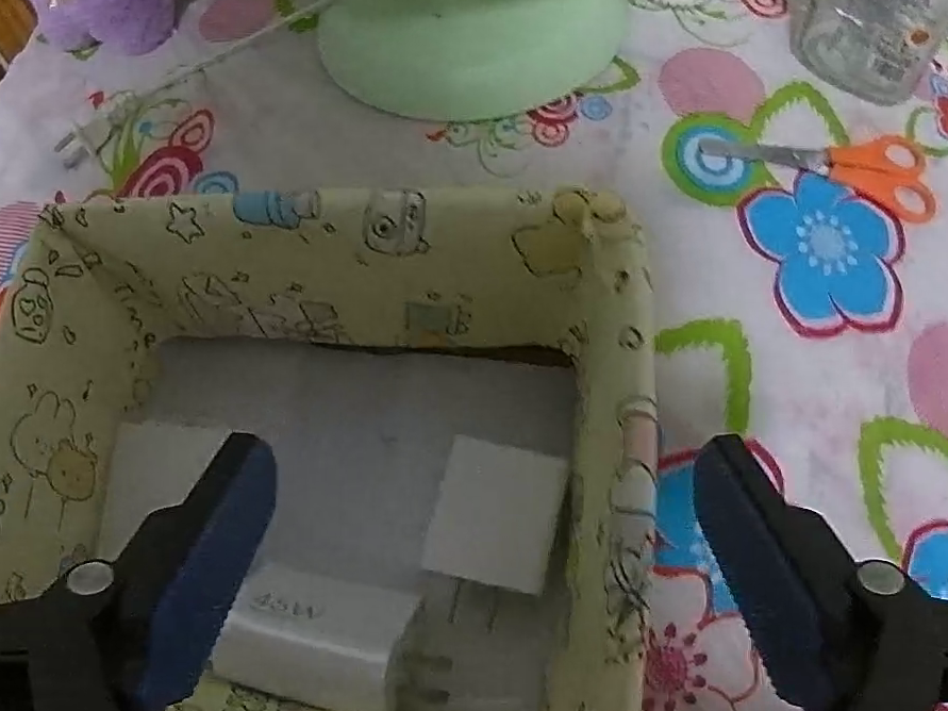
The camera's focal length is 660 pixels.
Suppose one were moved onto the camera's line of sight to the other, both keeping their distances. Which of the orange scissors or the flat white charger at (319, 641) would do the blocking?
the flat white charger
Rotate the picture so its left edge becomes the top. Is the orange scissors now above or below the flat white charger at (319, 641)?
below
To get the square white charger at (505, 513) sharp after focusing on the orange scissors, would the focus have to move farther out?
no
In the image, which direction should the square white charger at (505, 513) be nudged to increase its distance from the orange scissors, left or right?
left
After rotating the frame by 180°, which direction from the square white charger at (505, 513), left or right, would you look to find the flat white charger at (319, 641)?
right
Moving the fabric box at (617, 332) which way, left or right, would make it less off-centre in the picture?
left
